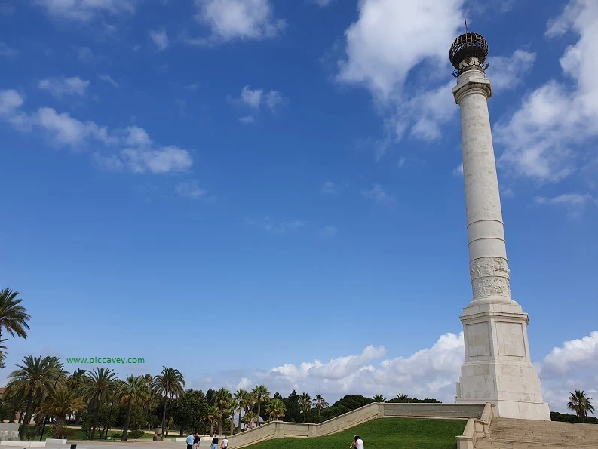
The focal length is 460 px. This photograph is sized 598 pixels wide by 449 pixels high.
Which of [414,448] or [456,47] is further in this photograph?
[456,47]

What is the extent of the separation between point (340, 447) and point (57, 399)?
37.8m

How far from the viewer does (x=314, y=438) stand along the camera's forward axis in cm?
2455

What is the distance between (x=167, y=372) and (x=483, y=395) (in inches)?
2017

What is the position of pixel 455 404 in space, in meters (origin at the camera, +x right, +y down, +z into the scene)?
(8.45, 9.71, 24.88)

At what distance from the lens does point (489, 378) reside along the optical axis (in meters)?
27.6

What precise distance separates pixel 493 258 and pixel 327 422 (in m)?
15.1

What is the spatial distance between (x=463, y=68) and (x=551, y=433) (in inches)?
1057

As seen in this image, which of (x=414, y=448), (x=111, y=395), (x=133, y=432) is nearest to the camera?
(x=414, y=448)

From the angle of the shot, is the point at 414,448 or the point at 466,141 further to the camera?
the point at 466,141

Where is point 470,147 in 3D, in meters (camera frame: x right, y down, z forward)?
(12.59, -5.66, 33.95)

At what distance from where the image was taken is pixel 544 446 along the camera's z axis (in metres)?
18.7

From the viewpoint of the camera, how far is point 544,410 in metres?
27.2

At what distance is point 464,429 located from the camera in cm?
2104

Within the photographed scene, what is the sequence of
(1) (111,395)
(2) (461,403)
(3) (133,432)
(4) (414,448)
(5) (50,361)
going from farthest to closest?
(3) (133,432) > (1) (111,395) > (5) (50,361) > (2) (461,403) > (4) (414,448)

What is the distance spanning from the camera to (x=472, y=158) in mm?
33509

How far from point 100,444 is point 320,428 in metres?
24.8

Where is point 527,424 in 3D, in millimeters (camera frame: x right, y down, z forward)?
(11369, 9940, 22977)

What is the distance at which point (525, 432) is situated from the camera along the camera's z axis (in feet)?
71.2

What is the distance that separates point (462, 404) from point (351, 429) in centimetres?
633

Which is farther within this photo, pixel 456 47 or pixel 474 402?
pixel 456 47

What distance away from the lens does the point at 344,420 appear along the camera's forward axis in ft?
88.2

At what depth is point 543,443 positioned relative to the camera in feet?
63.7
